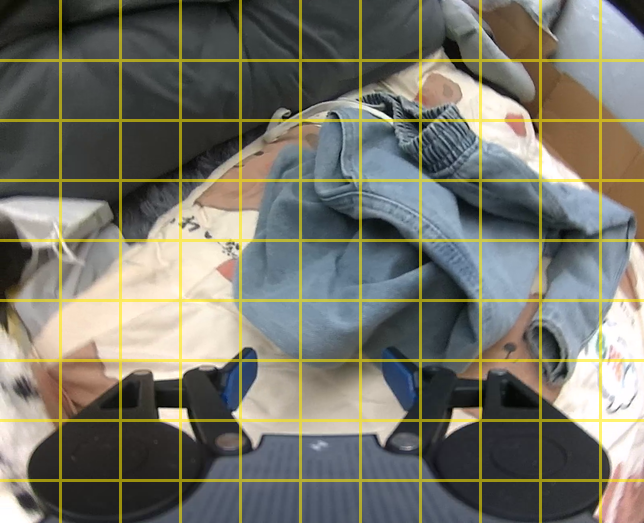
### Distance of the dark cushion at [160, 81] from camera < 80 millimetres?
No.

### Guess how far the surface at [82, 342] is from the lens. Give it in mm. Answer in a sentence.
The surface at [82, 342] lies at roughly 168 millimetres from the camera.

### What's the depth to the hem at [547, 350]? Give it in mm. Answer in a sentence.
From the lens, the hem at [547, 350] is about 238 millimetres away.

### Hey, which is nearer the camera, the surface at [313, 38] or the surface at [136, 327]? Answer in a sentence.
For the surface at [313, 38] versus the surface at [136, 327], closer to the camera is the surface at [136, 327].

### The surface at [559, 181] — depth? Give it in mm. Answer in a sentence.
The depth at the surface at [559, 181] is 430 millimetres.

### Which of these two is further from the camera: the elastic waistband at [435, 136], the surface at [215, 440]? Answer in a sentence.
Given the elastic waistband at [435, 136] and the surface at [215, 440], the farther one from the lens is the elastic waistband at [435, 136].

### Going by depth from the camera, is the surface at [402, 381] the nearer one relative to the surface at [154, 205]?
Yes.

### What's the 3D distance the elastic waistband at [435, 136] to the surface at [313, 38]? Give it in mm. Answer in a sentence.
Taking depth into account, the elastic waistband at [435, 136] and the surface at [313, 38] are 218 millimetres apart.

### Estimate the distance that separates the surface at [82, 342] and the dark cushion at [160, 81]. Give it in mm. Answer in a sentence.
Measured in 3D, the distance from the surface at [82, 342] to the dark cushion at [160, 81] is 233 millimetres.

